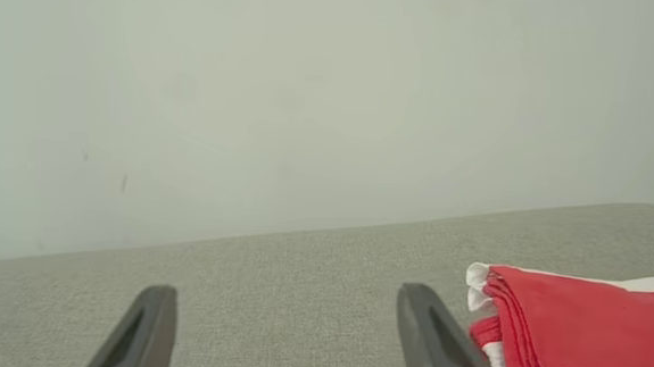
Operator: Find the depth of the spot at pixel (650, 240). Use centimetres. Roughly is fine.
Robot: About 41 cm
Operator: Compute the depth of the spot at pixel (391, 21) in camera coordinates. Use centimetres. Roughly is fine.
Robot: About 54 cm
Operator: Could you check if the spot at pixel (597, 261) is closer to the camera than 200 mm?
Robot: No
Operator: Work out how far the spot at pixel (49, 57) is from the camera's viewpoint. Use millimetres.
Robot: About 546 mm
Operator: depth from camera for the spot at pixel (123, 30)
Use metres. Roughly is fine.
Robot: About 0.54 m
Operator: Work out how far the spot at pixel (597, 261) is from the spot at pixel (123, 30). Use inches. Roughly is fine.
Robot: About 18 in
